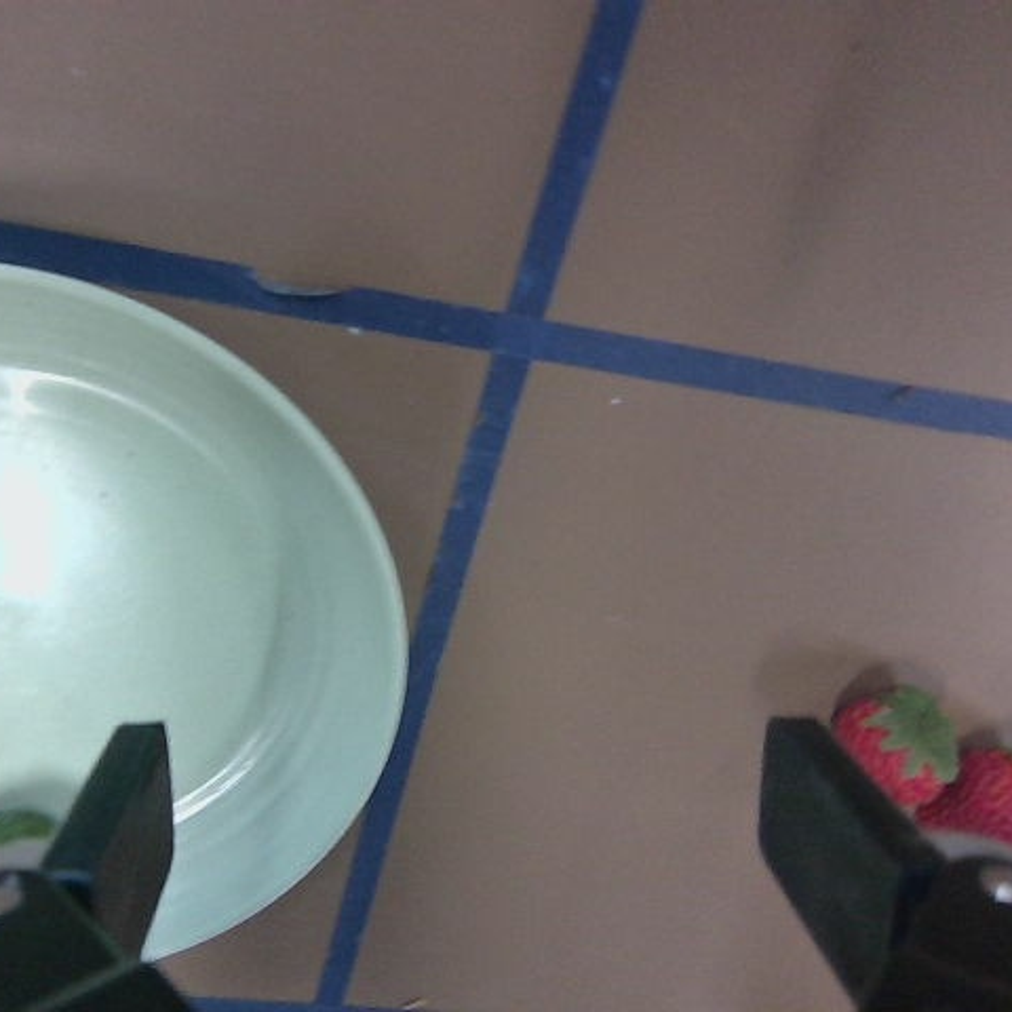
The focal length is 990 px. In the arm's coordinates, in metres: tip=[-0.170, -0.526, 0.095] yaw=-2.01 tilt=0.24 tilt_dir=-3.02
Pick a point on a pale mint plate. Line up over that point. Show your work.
Pale mint plate: pixel (11, 517)
Where the gripper would land: (395, 507)
Offset right in the image ≈ -0.090 m
Offset up in the image ≈ 0.006 m
Image right, in the arm's axes = (cos(yaw), sin(yaw)) = (cos(-2.01), sin(-2.01)) = (-0.425, -0.905)
Image up, in the arm's axes = (-sin(yaw), cos(yaw)) = (0.905, -0.425)
Move = offset right * image right + offset up * image up = -0.090 * (-0.425, -0.905) + 0.006 * (0.905, -0.425) = (0.044, 0.079) m
Goal = tip + move = (-0.170, -0.526) + (0.044, 0.079) = (-0.126, -0.447) m
Distance to move = sqrt(0.044^2 + 0.079^2) = 0.090 m
Lined up already (within 0.02 m)? 0.090 >= 0.02, so no
